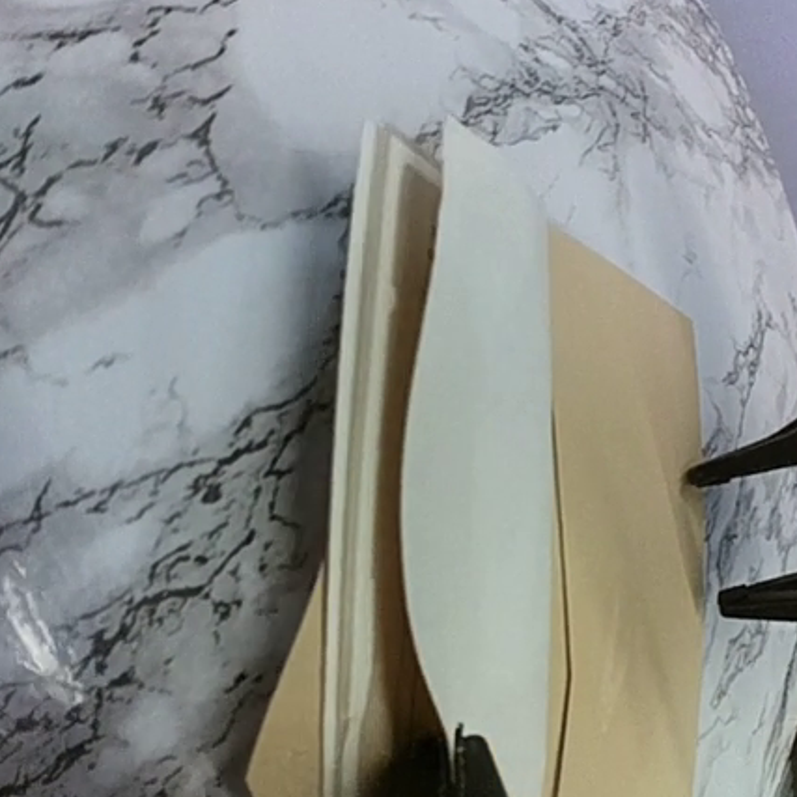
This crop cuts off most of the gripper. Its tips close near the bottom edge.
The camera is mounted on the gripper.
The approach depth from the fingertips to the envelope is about 5.4 centimeters.
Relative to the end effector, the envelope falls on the right.
